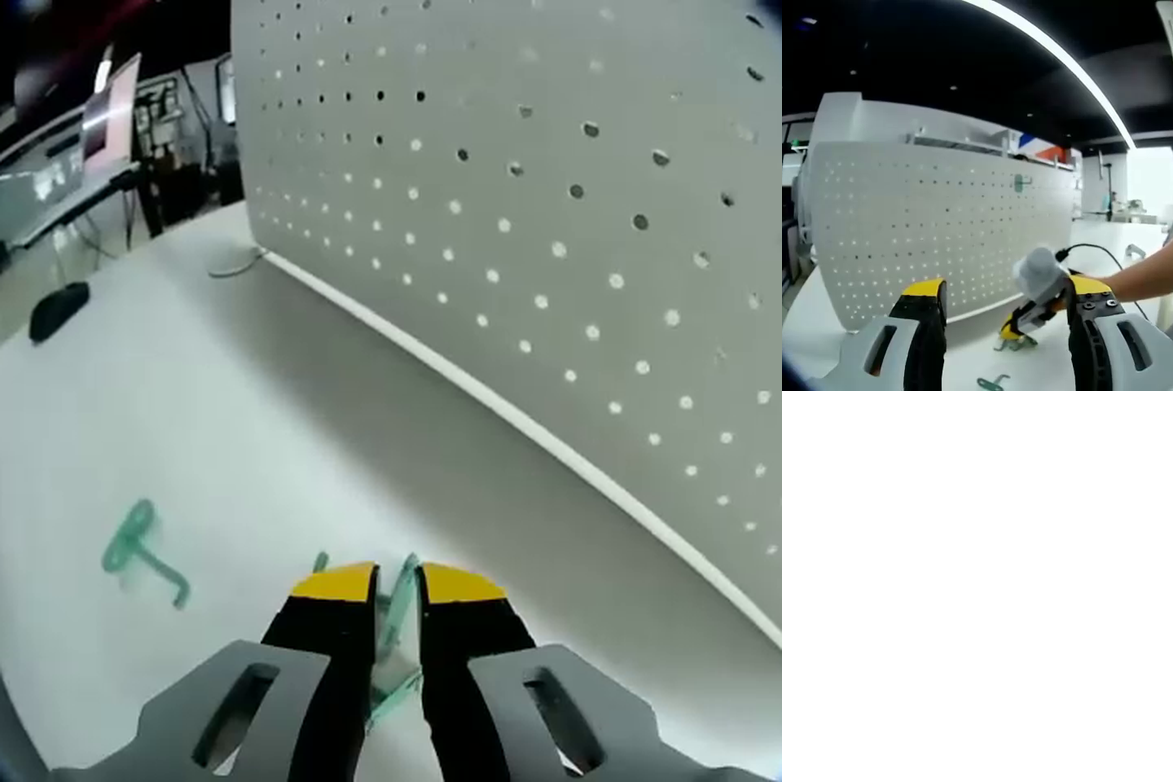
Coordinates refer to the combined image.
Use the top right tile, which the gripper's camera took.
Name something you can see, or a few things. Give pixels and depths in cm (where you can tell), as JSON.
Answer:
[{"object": "black cable", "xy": [1099, 247]}, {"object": "green hook", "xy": [1013, 344], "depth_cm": 23.3}, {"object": "pegboard", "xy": [927, 220], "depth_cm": 30.4}]

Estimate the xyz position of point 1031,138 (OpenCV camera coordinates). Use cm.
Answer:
(127.1, -137.9, 388.3)

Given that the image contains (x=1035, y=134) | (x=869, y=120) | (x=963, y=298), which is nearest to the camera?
(x=963, y=298)

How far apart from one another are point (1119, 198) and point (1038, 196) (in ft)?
16.07

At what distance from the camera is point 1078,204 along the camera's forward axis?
4.17m

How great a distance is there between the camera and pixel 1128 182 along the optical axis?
3452 mm

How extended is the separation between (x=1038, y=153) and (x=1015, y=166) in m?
3.96

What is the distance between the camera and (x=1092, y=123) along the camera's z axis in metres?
3.11

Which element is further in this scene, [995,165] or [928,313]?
[995,165]

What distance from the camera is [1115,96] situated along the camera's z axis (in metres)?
2.05

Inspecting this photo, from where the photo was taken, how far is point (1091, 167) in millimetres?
4076

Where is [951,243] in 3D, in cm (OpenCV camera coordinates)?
(-5.1, 9.2, 32.7)

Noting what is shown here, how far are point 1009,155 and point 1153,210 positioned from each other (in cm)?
408.1

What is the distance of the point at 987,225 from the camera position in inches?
14.49

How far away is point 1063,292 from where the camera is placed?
19.2 cm

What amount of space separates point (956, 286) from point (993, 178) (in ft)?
0.80

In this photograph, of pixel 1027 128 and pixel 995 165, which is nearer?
pixel 995 165

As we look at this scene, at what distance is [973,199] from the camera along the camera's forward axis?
35.1 cm
